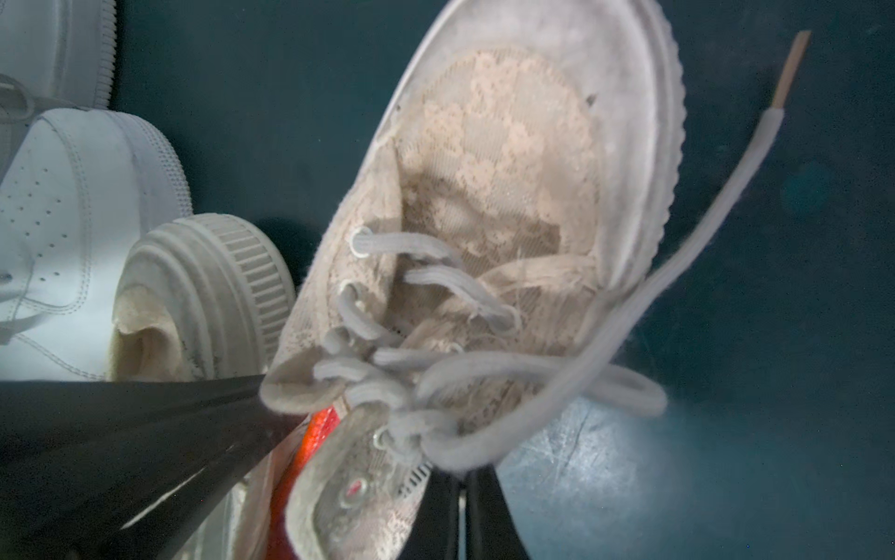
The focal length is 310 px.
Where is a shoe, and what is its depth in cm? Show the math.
Pixel: (517, 178)
Edge pixels: (337, 211), (590, 336)
Size in pixels = sqrt((590 - 337)**2 + (336 - 211)**2) = 282 px
Physical size ~ 8.5 cm
Distance from the camera = focal length * physical size / size in pixels = 310 * 8.5 / 282 = 9.3 cm
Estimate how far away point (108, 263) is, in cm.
17.7
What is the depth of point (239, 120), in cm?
18.7
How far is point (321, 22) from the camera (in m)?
0.159
